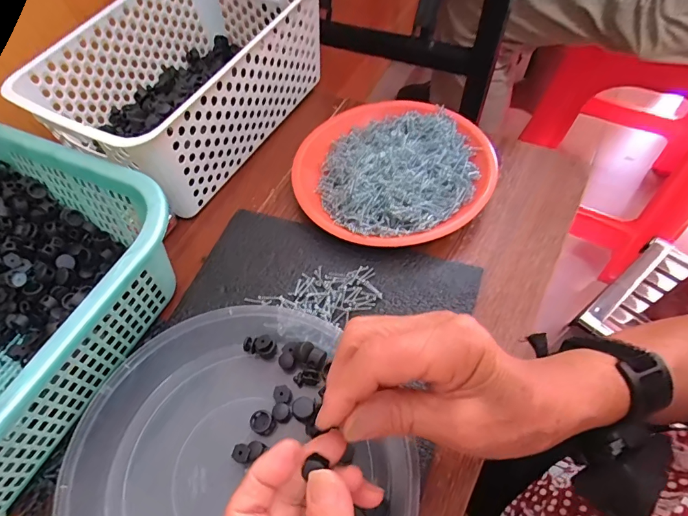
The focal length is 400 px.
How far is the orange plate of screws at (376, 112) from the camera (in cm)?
39.6
